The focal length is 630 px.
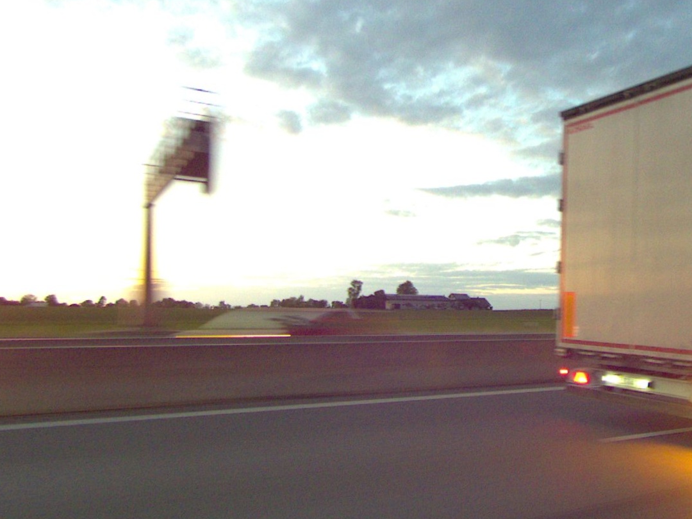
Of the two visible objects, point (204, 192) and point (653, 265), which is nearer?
point (653, 265)

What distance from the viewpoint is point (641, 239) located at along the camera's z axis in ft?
17.5

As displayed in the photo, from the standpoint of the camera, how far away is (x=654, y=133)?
17.4 ft

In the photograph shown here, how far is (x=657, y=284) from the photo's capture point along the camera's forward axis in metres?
5.43

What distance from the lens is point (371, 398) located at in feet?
32.0

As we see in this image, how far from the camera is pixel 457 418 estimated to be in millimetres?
7546

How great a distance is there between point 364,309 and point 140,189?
16.9 meters

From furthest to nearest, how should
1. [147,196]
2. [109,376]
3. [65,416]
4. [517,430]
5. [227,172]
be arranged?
[147,196] > [227,172] > [109,376] > [65,416] > [517,430]

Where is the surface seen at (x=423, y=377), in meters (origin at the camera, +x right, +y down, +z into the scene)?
(1.33, 1.96, 10.70)

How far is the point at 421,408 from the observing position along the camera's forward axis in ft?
28.8

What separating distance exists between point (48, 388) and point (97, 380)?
58 cm

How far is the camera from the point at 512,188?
703cm

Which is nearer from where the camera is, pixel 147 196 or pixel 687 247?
pixel 687 247

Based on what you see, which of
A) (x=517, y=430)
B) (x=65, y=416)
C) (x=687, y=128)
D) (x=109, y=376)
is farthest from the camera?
(x=109, y=376)

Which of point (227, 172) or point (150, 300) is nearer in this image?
point (227, 172)

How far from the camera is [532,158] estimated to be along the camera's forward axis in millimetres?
6478

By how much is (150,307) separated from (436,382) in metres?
21.4

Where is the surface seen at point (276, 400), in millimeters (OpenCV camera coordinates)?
(-1014, 2009, 9410)

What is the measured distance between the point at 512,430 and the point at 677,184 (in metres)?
3.17

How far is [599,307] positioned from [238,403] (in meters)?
5.42

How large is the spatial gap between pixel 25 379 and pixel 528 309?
6.32m

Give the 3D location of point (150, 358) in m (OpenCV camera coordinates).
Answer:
(-2.67, 1.34, 9.03)

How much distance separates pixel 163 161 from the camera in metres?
25.1
